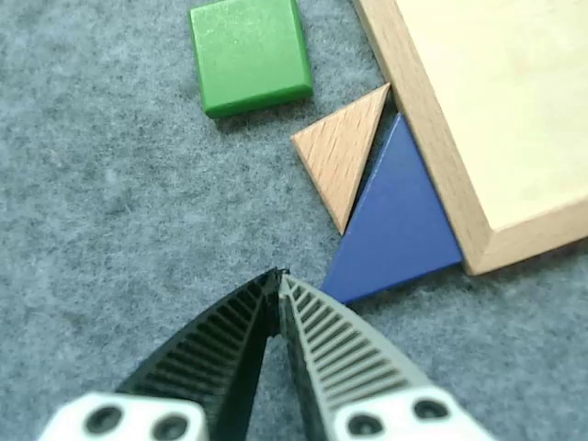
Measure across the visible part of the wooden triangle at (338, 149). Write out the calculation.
Real span ≈ 2.4 cm
Opposite edges: (292, 135), (367, 159)
Apparent span = √((367 − 292)² + (159 − 135)²) = 79 px
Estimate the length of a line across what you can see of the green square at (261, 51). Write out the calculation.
Real span ≈ 3.5 cm
Opposite edges: (195, 63), (305, 44)
Apparent span = √((305 − 195)² + (63 − 44)²) = 112 px
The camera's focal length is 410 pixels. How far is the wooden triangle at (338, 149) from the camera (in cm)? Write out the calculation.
Depth = focal length × real span ÷ apparent span = 410 × 2.4 ÷ 79 = 12.5 cm
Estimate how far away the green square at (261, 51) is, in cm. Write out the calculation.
Depth = focal length × real span ÷ apparent span = 410 × 3.5 ÷ 112 = 12.8 cm
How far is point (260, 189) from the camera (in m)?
0.136
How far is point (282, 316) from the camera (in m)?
0.115
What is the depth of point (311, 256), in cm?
13.2
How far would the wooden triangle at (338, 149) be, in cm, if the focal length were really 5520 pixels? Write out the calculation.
Depth = focal length × real span ÷ apparent span = 5520 × 2.4 ÷ 79 = 167.7 cm
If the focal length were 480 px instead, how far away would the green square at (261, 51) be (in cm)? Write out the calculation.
Depth = focal length × real span ÷ apparent span = 480 × 3.5 ÷ 112 = 15.0 cm
